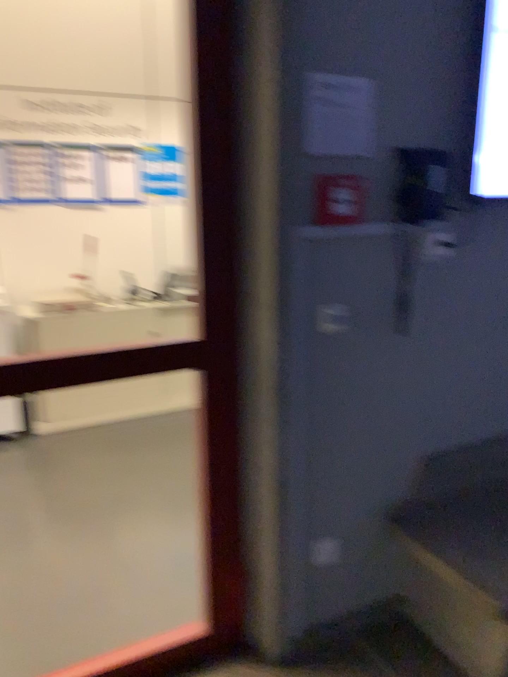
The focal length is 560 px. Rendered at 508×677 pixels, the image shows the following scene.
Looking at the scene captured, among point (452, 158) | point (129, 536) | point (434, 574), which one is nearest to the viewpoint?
point (434, 574)

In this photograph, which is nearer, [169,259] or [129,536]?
[129,536]

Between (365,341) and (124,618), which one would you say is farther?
(124,618)

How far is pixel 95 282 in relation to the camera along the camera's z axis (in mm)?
4070

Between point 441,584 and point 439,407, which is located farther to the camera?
point 439,407

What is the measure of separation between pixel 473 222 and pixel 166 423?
237cm

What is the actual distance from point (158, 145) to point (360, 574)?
3170mm

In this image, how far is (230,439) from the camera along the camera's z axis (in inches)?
68.5

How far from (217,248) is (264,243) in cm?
15

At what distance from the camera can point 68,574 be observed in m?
2.24

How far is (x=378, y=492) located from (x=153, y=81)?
3242 mm

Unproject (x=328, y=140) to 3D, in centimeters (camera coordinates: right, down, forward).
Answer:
(21, -54, 158)

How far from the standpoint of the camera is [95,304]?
3883 millimetres

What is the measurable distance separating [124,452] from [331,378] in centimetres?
187

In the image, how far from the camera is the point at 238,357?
64.6 inches

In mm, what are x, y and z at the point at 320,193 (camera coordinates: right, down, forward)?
(192, -395, 1605)

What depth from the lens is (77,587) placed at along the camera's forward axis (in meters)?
2.16

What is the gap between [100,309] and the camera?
12.7 ft

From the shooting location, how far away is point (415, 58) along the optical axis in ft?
5.45

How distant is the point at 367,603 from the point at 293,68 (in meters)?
1.83

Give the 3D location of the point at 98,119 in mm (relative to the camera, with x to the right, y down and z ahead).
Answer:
(-1061, -1452, 3838)

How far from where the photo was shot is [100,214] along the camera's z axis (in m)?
4.00

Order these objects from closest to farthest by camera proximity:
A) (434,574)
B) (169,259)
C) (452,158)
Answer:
1. (434,574)
2. (452,158)
3. (169,259)
